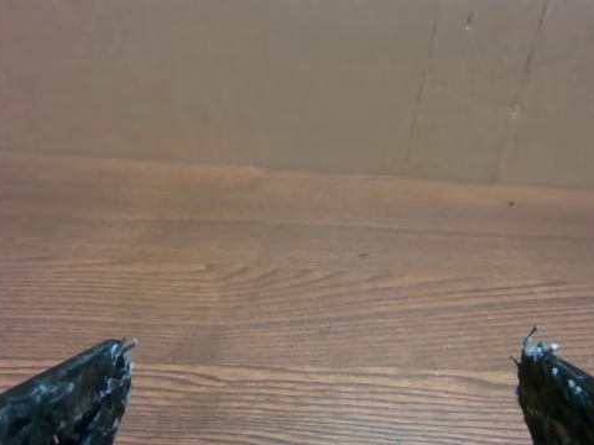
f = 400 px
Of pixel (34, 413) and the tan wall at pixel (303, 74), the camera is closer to pixel (34, 413).
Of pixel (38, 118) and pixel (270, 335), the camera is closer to pixel (270, 335).
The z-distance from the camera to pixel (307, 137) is 0.60 meters.
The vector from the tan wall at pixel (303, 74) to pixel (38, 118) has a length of 0.38 meters.
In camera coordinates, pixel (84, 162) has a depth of 0.60 meters.
